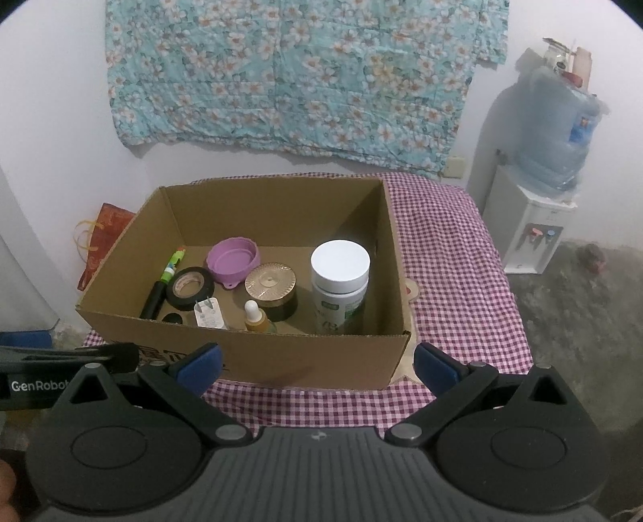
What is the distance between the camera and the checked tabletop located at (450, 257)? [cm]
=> 41.0 centimetres
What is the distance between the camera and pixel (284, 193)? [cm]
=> 36.5 centimetres
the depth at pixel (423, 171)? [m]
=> 0.958 metres
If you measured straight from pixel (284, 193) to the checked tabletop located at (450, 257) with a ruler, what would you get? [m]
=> 0.248 metres
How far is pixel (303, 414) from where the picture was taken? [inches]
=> 10.7 inches
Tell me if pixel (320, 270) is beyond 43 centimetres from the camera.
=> No
